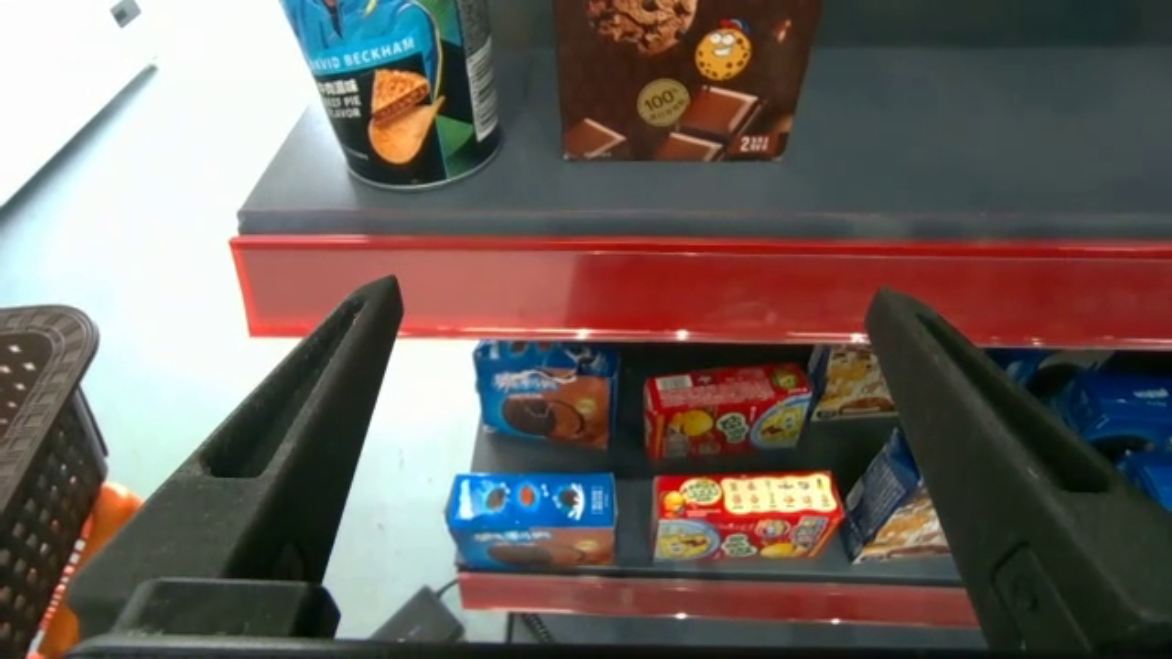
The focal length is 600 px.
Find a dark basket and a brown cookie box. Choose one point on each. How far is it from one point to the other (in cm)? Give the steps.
Dark basket: pixel (46, 458), depth ≈ 25.1 cm
Brown cookie box: pixel (682, 74), depth ≈ 20.5 cm
Difference across the image ≈ 29.7 cm
Depth difference = 25.1 - 20.5 = 4.6 cm
Straight-line distance = √(difference across the image² + depth difference²) = √(29.7² + 4.6²) = 30.1 cm
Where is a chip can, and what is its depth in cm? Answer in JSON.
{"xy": [394, 83], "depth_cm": 19.8}
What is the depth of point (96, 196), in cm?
169.4
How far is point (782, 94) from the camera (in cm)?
21.0
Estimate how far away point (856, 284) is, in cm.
21.2
